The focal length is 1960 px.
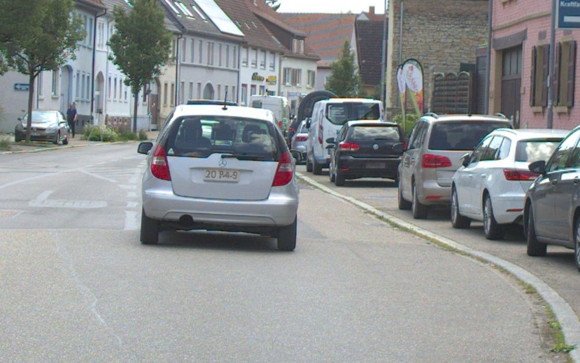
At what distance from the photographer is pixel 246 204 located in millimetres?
21050

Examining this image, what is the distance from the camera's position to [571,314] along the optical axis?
1609 cm

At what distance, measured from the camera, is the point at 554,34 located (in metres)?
50.5

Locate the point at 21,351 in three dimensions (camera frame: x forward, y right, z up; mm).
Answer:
(12242, -1684, -1056)

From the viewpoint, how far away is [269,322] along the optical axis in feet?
47.2

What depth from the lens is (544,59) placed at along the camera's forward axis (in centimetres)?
5187

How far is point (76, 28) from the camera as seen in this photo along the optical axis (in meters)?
76.9

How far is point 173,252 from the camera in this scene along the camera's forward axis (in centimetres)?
2104

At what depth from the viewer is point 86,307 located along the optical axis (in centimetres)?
1518

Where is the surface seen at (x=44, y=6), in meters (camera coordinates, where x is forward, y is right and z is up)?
(68.98, -8.68, 6.15)

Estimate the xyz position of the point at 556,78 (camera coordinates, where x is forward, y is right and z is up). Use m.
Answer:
(50.28, 6.80, 2.60)

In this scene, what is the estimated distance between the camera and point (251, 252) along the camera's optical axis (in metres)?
21.5
